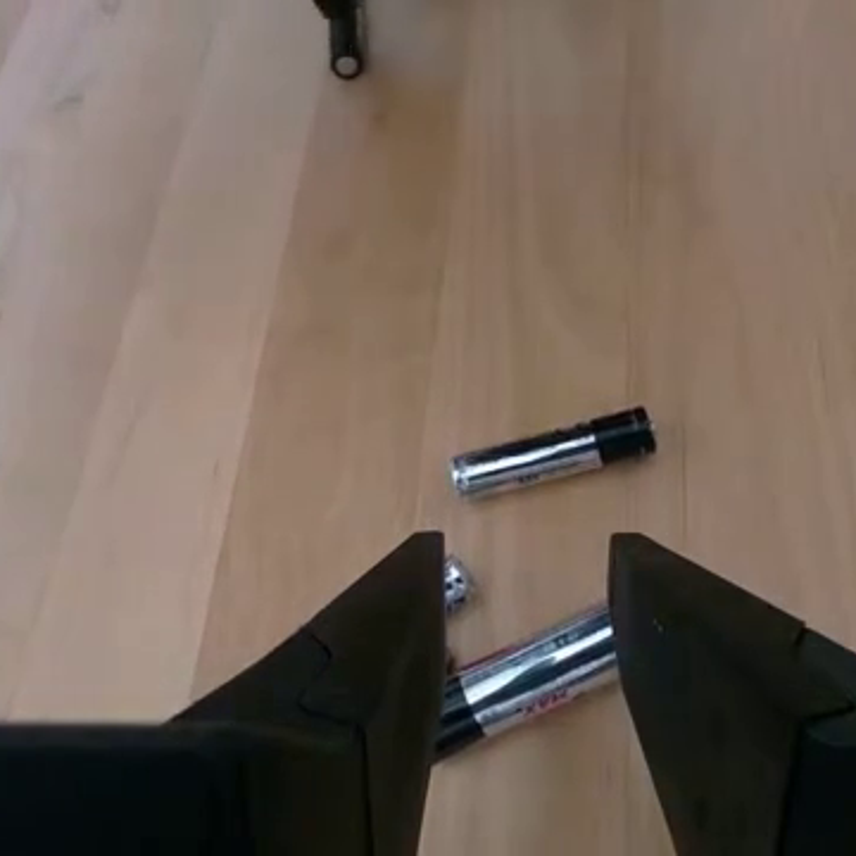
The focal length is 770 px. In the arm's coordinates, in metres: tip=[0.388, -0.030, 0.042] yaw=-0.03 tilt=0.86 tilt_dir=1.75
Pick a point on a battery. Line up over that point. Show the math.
Battery: pixel (602, 441)
Where the gripper would land: (576, 636)
Error right in the picture ~ 0.008 m
Error up in the picture ~ 0.039 m
Picture right, in the arm's axes = (cos(yaw), sin(yaw)) = (cos(-0.03), sin(-0.03)) = (1.000, -0.030)
Picture up, in the arm's axes = (-sin(yaw), cos(yaw)) = (0.030, 1.000)
Move = error right * picture right + error up * picture up = 0.008 * (1.000, -0.030) + 0.039 * (0.030, 1.000) = (0.009, 0.039) m
New position = tip + move = (0.388, -0.030) + (0.009, 0.039) = (0.397, 0.009) m
Distance to move = sqrt(0.009**2 + 0.039**2) = 0.040 m
Lined up to begin with (within 0.02 m)? 0.040 >= 0.02, so no
